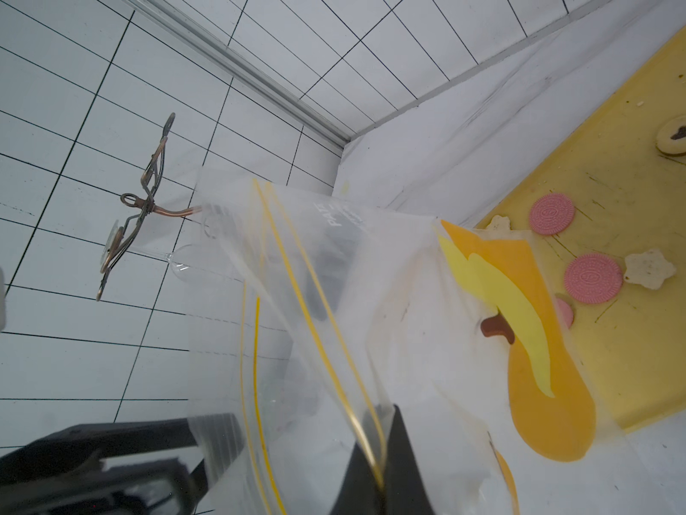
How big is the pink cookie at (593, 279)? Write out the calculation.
Real size ≈ 4.1 cm
Opposite edges: (593, 253), (593, 303)
Size in the image = 303 - 253 = 50 px
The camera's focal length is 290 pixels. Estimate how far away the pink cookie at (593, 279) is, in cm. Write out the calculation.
Depth = focal length * real size / size in the image = 290 * 4.1 / 50 = 23.8 cm
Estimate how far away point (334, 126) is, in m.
0.690
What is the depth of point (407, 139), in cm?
53.6
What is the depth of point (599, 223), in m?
0.263
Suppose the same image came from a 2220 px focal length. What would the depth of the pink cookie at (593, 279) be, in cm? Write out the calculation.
Depth = focal length * real size / size in the image = 2220 * 4.1 / 50 = 182.0 cm
